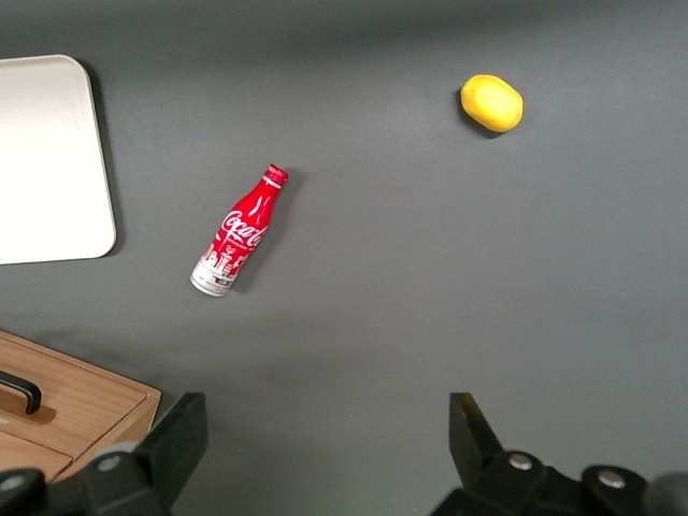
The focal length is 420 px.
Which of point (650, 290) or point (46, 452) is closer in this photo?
point (46, 452)

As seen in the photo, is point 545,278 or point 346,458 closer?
point 545,278

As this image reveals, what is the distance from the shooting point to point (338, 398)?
2.012 ft

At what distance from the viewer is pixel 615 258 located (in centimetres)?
56.6

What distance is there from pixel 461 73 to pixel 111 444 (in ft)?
2.086

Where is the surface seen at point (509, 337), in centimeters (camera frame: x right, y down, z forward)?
(22.8, 11.2, 58.9)

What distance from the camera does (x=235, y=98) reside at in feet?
1.793

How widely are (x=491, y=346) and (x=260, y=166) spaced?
1.351 ft

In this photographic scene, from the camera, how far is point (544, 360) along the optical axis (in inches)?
23.37

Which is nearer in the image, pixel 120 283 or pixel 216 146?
pixel 216 146

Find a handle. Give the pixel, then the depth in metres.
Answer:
(33, 395), 0.487 metres

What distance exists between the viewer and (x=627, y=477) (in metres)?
0.086

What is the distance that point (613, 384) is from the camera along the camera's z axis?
0.597 meters

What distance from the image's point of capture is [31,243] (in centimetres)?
59.0

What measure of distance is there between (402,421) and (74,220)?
556 mm

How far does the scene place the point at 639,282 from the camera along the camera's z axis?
570 mm

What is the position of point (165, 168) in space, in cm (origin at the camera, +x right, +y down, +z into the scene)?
(-25.2, -12.4, 56.6)

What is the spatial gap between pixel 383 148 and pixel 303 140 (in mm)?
107
